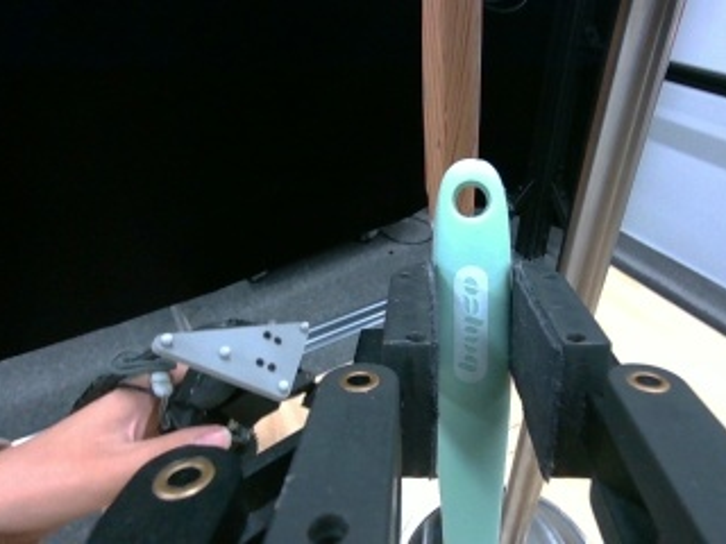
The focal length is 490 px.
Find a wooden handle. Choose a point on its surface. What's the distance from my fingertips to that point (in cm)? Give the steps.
Where the fingertips would meet: pixel (469, 300), depth ≈ 11.2 cm
Wooden handle: pixel (439, 71), depth ≈ 16.2 cm
Ahead = object depth - fingertip depth = 16.2 - 11.2 = 5.0 cm
Right of the fingertips ≈ -0.6 cm
Down from the fingertips ≈ -7.3 cm
Straight-line distance = √(ahead² + right² + down²) = √(5.0² + (-0.6)² + (-7.3)²) = 8.9 cm
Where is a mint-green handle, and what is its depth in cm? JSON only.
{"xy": [473, 239], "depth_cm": 10.1}
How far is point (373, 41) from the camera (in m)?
1.28
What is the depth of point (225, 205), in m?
1.28
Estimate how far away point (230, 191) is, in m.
1.27
